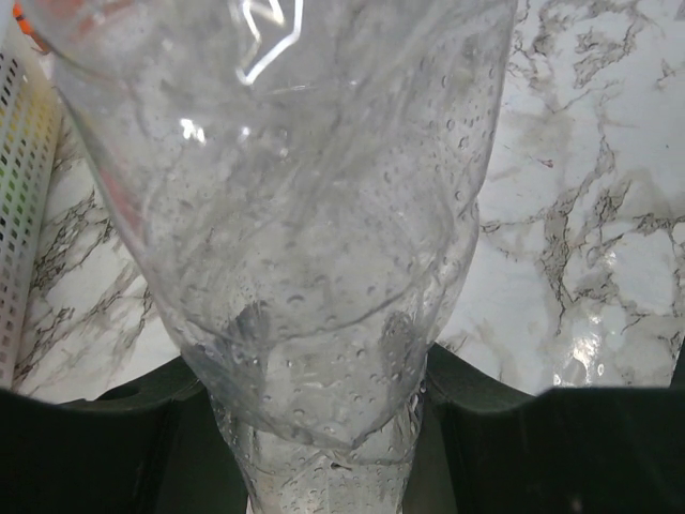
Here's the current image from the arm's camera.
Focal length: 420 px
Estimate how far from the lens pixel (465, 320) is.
About 256 mm
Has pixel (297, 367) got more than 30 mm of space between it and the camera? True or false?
True
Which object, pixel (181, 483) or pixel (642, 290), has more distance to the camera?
Pixel (642, 290)
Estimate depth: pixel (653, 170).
About 286 mm
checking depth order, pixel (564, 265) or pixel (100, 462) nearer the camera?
Pixel (100, 462)
